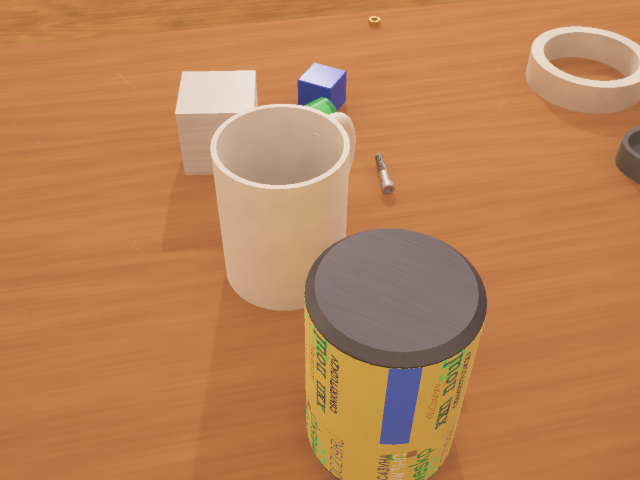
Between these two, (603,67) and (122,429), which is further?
(603,67)

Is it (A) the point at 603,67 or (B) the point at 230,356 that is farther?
(A) the point at 603,67

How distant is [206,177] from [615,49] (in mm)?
364

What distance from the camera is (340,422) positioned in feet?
1.00

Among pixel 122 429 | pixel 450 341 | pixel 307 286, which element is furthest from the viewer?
pixel 122 429

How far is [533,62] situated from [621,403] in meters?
0.31

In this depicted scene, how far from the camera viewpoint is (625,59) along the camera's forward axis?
0.60 metres

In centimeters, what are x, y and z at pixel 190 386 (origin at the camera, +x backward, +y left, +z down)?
(-38.1, 6.9, 7.9)

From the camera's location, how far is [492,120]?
55.5 cm

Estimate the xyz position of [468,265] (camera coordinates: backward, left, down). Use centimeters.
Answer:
(-29.5, -6.2, 1.1)

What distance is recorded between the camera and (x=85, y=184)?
49.8 centimetres

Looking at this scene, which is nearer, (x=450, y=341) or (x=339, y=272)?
(x=450, y=341)

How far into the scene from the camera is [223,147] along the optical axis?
1.290 ft

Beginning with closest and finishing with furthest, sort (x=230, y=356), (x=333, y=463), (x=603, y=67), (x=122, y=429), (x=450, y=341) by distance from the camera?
(x=450, y=341), (x=333, y=463), (x=122, y=429), (x=230, y=356), (x=603, y=67)

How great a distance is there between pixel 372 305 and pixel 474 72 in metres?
0.38

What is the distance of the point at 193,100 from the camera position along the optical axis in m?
0.48

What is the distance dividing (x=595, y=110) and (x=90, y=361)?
41.8cm

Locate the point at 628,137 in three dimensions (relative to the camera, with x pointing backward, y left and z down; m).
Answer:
(-0.510, -0.221, -0.073)

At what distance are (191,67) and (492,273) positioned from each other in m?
0.32

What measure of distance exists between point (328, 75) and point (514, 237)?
193 mm

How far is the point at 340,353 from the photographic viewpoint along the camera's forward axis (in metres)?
0.27

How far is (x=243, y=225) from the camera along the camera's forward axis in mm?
377

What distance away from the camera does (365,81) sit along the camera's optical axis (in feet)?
1.95
